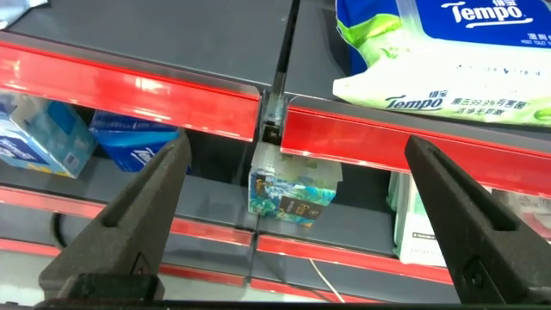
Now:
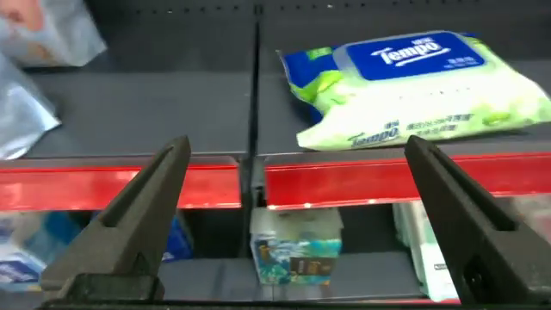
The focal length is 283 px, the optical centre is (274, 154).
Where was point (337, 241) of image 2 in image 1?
[332, 192]
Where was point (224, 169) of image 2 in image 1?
[241, 98]
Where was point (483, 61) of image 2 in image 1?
out of view
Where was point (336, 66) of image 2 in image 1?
[397, 11]
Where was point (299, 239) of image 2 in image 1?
[296, 182]
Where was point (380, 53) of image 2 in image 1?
[452, 7]
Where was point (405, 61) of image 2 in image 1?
[478, 23]
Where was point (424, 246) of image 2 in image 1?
[410, 214]
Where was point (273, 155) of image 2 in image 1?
[300, 96]
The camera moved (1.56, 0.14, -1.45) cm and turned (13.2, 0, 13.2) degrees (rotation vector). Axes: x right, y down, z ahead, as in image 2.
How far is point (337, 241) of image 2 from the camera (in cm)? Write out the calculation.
In image 1: (332, 192)
Lens distortion: small
Without the rotation = (332, 192) rotated by (-13.2, 0, -13.2) degrees = (350, 246)
Parallax in x = 350 − 337 = 13 px
Pixels from centre = 350 − 274 = 76 px
Depth = (focal length × move right − pixels from centre × move ahead) ÷ parallax = (283 × 1.56 − 76 × (-1.45)) ÷ 13 = (441.48 − (-110.2)) ÷ 13 = 551.68 ÷ 13 = 42.4 cm
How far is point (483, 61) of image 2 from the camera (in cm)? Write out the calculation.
In image 1: out of view, so can't triangulate
Depth ≈ 22.1 cm
